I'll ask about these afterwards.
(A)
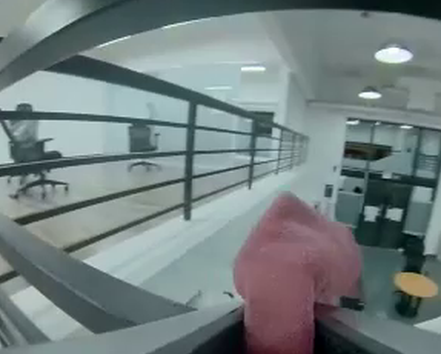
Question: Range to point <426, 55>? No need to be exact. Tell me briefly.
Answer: Approximately 3.9 meters.

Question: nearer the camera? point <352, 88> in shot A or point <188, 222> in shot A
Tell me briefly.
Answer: Point <188, 222> in shot A, by the look of it.

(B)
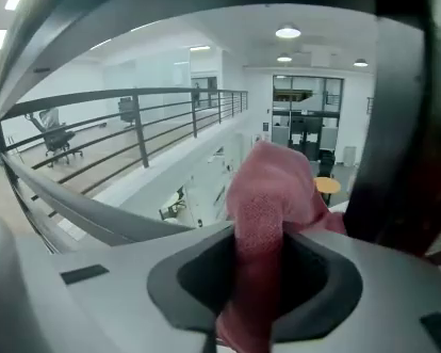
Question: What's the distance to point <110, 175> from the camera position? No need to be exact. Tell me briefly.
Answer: Looks like 1.6 meters.

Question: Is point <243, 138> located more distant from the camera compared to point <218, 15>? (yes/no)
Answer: yes

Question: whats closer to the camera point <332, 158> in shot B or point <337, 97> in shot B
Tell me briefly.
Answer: I'd say point <337, 97> in shot B.

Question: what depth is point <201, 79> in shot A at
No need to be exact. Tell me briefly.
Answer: I'd say 5.6 meters.

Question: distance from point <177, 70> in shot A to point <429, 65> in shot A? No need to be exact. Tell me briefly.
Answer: ~6.7 meters

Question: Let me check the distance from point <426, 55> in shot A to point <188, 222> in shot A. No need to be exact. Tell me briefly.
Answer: approx 6.5 meters

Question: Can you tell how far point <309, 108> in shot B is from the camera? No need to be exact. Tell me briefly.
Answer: 6.8 meters from the camera.

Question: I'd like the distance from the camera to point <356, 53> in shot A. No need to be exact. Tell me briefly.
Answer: Somewhere near 5.1 meters.

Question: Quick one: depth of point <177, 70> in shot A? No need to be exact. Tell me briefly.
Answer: The camera is 5.9 meters from point <177, 70> in shot A.

